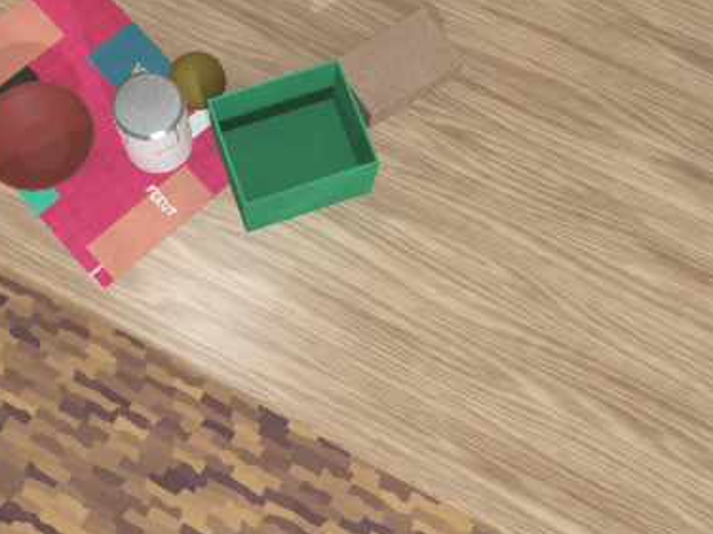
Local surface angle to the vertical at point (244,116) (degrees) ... 1°
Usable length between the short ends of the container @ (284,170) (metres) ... 0.14 m
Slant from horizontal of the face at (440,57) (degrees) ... 0°
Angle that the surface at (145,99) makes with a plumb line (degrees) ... 90°
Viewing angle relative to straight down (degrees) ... 14°
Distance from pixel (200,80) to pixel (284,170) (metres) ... 0.13 m
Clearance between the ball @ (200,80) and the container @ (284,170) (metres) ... 0.02 m
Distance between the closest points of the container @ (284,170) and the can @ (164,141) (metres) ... 0.02 m
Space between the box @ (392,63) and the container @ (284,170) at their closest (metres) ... 0.01 m
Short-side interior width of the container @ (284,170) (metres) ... 0.11 m
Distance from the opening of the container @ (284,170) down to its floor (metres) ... 0.09 m
